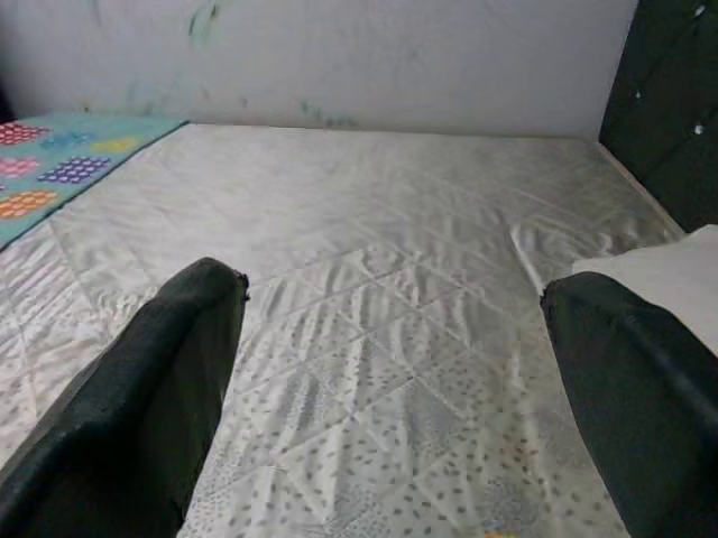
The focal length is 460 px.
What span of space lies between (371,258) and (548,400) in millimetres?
361

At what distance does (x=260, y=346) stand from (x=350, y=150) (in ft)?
2.388

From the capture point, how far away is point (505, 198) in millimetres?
970

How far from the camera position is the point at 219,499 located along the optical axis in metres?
0.441

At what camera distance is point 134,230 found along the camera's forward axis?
0.874m

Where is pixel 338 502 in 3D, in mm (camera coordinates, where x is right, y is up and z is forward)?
(-18, -221, 438)

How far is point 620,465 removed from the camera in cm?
7.7

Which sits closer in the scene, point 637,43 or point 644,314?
point 644,314

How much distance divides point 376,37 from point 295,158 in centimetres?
40.1

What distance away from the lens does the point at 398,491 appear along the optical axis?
44.6 cm

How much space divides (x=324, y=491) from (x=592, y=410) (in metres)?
0.414

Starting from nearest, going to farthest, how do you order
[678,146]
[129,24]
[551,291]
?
[551,291], [678,146], [129,24]

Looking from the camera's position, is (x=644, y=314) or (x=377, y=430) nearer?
(x=644, y=314)

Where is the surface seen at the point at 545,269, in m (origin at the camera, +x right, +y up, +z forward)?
(0.311, -0.002, 0.761)

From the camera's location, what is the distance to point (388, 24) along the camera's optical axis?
1203 mm

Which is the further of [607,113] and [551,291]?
[607,113]

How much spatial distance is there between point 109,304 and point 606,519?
2.227ft

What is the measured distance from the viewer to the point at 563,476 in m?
0.460

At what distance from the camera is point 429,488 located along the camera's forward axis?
1.475 feet

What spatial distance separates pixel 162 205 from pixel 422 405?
70.0 centimetres

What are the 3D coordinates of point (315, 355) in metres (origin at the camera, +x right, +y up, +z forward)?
(-0.053, -0.113, 0.596)

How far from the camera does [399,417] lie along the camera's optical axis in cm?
51.7

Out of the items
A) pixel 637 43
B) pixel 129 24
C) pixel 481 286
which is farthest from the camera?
pixel 129 24
